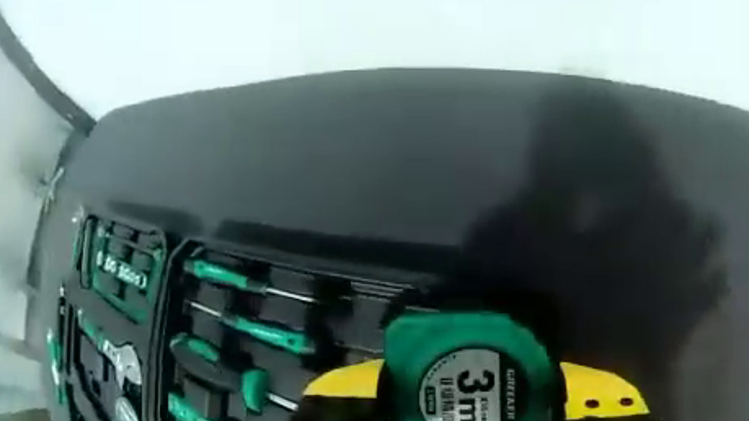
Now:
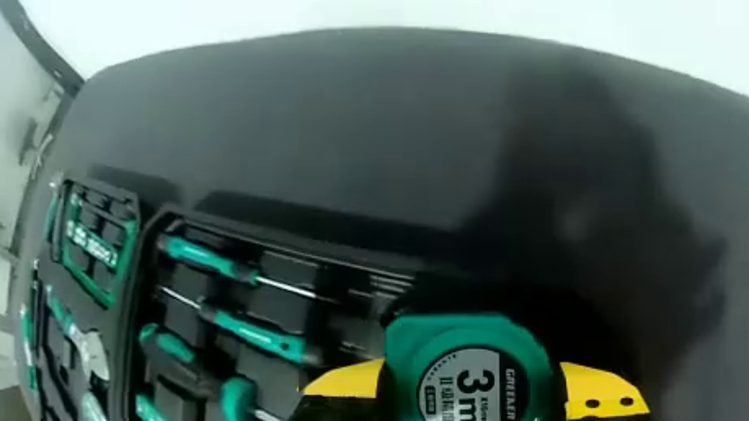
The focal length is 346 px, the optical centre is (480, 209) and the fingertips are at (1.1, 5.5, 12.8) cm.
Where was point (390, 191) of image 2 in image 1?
[402, 215]
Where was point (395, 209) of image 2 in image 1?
[407, 232]
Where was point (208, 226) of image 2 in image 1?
[225, 250]
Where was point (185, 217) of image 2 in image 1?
[205, 244]
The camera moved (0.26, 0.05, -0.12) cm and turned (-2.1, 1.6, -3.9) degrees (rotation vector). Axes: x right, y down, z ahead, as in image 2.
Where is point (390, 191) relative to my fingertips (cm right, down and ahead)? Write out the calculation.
Match in image 1: (402, 215)
Lens distortion: small
With the camera's turn undone = (402, 215) rotated by (2.1, -1.6, 3.9) degrees = (392, 197)
Parallax in y = 197 - 191 = 6 px, too small to triangulate
Depth ≈ 21.1 cm
Right of the camera = (x - centre x) × depth / focal length = (390 - 480) × 21.1 / 346 = -5.5 cm
Down from the camera = (y - centre y) × depth / focal length = (191 - 209) × 21.1 / 346 = -1.1 cm
Offset = (right, down, depth) - fingertips = (-5.5, -1.1, 21.1) - (1.1, 5.5, 12.8) = (-6.6, -6.6, 8.3) cm
Between the fingers? no
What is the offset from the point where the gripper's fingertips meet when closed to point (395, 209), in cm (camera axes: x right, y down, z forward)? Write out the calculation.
Match in image 1: (407, 232)
Lens distortion: small
With the camera's turn undone = (407, 232) rotated by (2.1, -1.6, 3.9) degrees = (396, 214)
Parallax in y = 214 - 209 = 5 px, too small to triangulate
Depth ≈ 20.6 cm
Right of the camera = (x - centre x) × depth / focal length = (395 - 480) × 20.6 / 346 = -5.1 cm
Down from the camera = (y - centre y) × depth / focal length = (209 - 209) × 20.6 / 346 = 0.0 cm
Offset = (right, down, depth) - fingertips = (-5.1, 0.0, 20.6) - (1.1, 5.5, 12.8) = (-6.2, -5.5, 7.8) cm
Between the fingers? no
